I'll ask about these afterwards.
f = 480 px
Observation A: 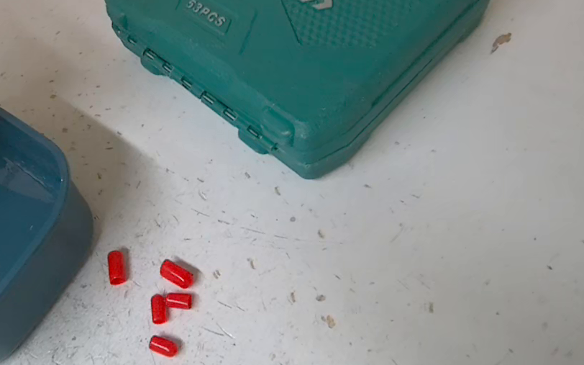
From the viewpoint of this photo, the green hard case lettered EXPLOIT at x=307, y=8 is 0.35 m away.
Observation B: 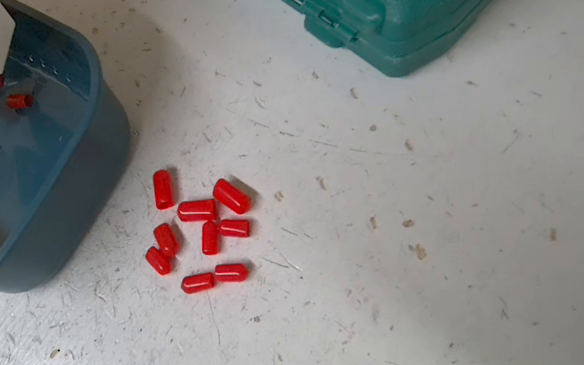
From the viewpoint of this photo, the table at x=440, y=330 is 0.25 m away.
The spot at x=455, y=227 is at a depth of 0.27 m.
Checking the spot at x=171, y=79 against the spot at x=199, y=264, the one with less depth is the spot at x=199, y=264.
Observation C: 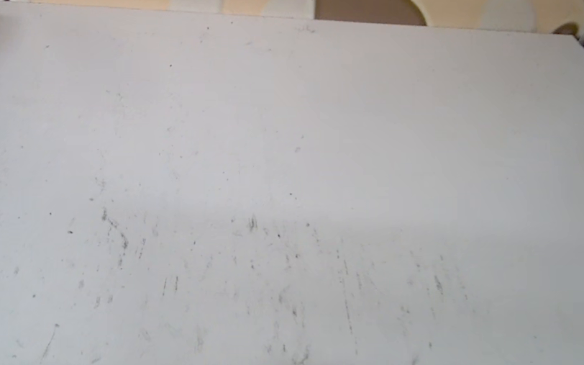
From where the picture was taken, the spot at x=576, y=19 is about 0.51 m away.
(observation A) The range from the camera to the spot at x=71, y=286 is 0.32 m.
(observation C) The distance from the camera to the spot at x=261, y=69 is 0.36 m.
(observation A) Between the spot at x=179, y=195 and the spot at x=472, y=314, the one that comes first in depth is the spot at x=472, y=314.
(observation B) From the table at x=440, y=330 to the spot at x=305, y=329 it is 0.06 m.
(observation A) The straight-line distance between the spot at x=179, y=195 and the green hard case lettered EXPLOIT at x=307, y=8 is 0.15 m.
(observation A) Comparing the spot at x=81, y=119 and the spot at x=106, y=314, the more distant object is the spot at x=81, y=119.
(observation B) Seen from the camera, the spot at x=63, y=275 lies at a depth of 0.28 m.
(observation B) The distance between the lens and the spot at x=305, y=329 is 0.26 m.
